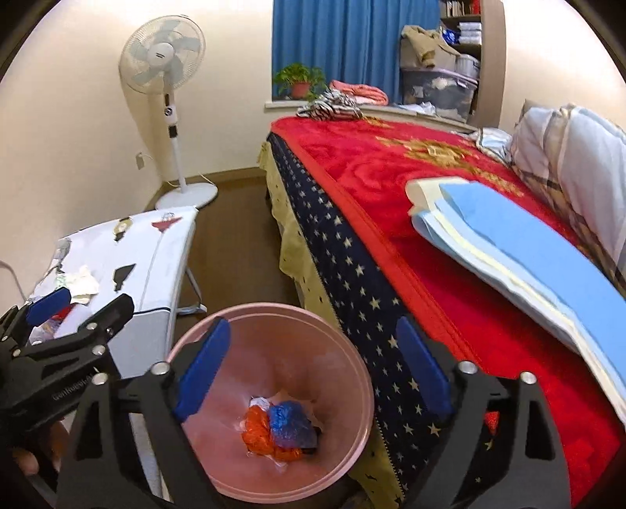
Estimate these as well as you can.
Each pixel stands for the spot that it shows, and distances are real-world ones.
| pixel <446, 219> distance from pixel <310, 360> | 27.5 centimeters. |
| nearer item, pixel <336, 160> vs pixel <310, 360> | Pixel <310, 360>. |
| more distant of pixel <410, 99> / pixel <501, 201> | Pixel <410, 99>. |
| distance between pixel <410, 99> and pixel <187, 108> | 193.6 centimeters. |
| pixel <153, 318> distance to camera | 27.6 centimeters. |
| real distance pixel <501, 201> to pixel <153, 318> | 48.3 centimeters. |
